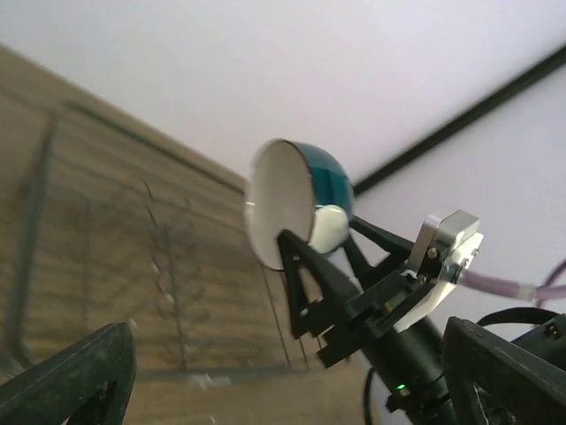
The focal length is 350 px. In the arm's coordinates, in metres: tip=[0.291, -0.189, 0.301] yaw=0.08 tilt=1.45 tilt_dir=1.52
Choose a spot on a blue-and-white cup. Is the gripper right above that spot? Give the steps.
Blue-and-white cup: pixel (299, 192)
Going straight down, the gripper lands: below the image
Gap right in the image: about 0.055 m
Gap up in the image: about 0.186 m
Image right, in the arm's axes = (cos(yaw), sin(yaw)) = (cos(0.08), sin(0.08)) = (0.997, 0.080)
Image up, in the arm's axes = (-sin(yaw), cos(yaw)) = (-0.080, 0.997)
Move = gap right * image right + gap up * image up = 0.055 * (0.997, 0.080) + 0.186 * (-0.080, 0.997) = (0.040, 0.190) m
Goal = tip + move = (0.291, -0.189) + (0.040, 0.190) = (0.331, 0.001) m
Length of the move = sqrt(0.040^2 + 0.190^2) = 0.194 m
Lined up (within 0.02 m)? 0.194 >= 0.02, so no
